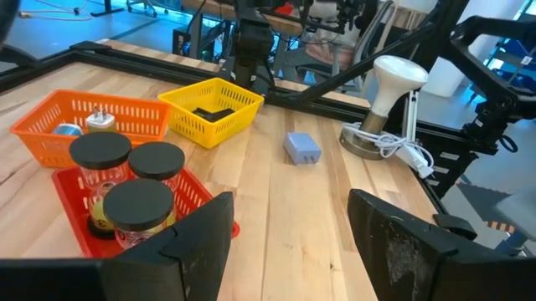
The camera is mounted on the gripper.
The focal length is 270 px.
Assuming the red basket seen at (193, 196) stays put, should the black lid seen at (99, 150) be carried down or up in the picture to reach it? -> down
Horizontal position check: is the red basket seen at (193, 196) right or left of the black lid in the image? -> right
